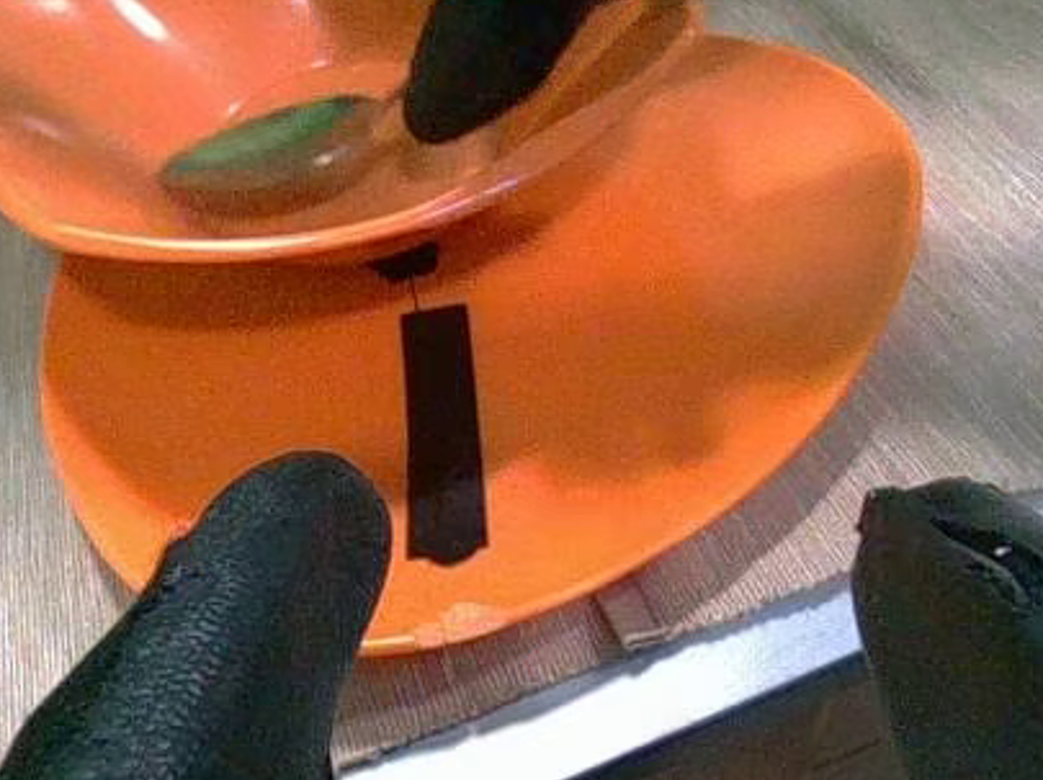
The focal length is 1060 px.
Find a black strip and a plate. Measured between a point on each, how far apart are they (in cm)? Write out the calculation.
Black strip: pixel (444, 426), depth ≈ 24.0 cm
Plate: pixel (699, 315), depth ≈ 25.0 cm
Gap in the image plane ≈ 6.5 cm
Depth gap = 25.0 - 24.0 = 1.0 cm
Straight-line distance = sqrt(gap in the image plane^2 + depth gap^2) = sqrt(6.5^2 + 1.0^2) = 6.6 cm
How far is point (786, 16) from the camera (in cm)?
33.8
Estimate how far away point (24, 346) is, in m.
0.28
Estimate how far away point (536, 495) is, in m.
0.22
